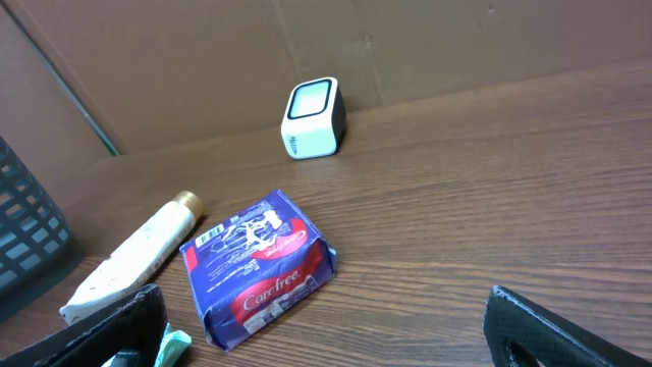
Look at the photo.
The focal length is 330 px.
<question>Counting sideways only, which of the white plastic tube or the purple packet located at 261,260 sits farther from the right side of the frame? Answer in JSON.</question>
<answer>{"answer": "the white plastic tube"}</answer>
<question>Which vertical edge of the frame is not the closest one to the white plastic tube, right or left? Answer in JSON.</question>
<answer>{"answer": "right"}</answer>
<question>Which direction in the picture, left or right, would the purple packet located at 261,260 travel if it were pushed directly toward the gripper? Answer in JSON.</question>
<answer>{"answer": "right"}</answer>
